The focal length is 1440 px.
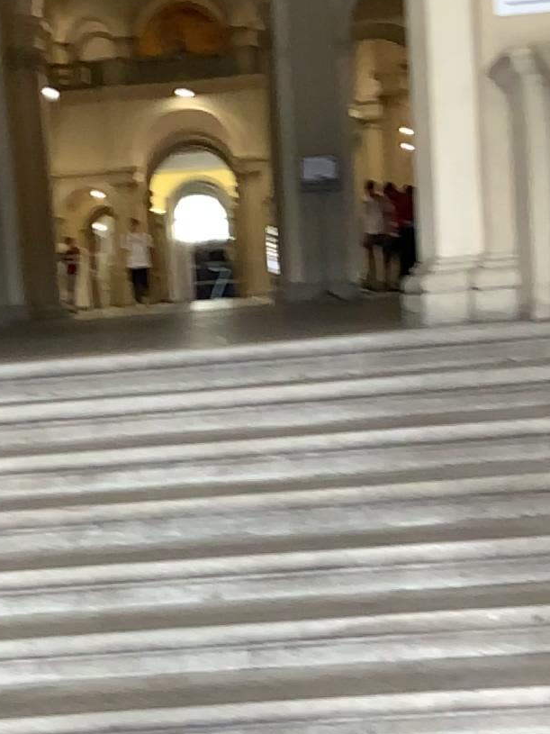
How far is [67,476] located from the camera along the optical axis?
195 inches

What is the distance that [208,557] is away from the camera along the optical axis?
14.8 ft

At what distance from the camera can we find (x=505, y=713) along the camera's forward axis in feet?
12.6

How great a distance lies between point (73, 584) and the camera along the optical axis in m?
4.48
